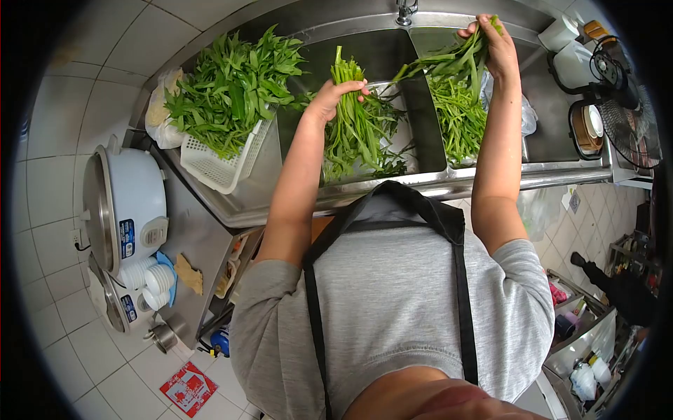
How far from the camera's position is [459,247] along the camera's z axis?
21.3 cm

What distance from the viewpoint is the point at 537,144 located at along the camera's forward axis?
1.923ft

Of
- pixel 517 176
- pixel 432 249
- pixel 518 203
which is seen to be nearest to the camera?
pixel 432 249

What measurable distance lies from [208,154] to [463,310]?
2.407 ft

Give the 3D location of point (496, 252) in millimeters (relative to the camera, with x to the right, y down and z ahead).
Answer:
(208, 49, 228)

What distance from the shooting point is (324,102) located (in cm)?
34.5

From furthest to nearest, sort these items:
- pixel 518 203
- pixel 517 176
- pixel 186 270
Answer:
pixel 518 203
pixel 186 270
pixel 517 176

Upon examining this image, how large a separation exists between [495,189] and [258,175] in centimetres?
55.9

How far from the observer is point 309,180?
1.207 feet

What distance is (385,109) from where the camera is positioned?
806mm

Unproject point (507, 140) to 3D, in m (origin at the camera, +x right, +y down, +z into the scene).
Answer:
(0.261, -0.117, 0.244)

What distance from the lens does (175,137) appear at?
49.2 centimetres

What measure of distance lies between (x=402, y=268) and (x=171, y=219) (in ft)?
2.662

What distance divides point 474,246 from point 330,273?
16.8 centimetres

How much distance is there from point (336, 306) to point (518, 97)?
39.1cm

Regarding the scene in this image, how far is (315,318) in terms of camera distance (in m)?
0.184

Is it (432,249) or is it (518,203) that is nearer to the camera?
(432,249)

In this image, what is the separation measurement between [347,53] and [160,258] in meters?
1.199

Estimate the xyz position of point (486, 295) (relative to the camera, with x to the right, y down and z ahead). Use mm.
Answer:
(150, 83, 172)

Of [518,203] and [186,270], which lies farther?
[518,203]

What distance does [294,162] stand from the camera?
1.187 feet

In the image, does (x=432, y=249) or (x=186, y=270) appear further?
(x=186, y=270)

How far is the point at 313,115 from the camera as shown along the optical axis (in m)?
0.359
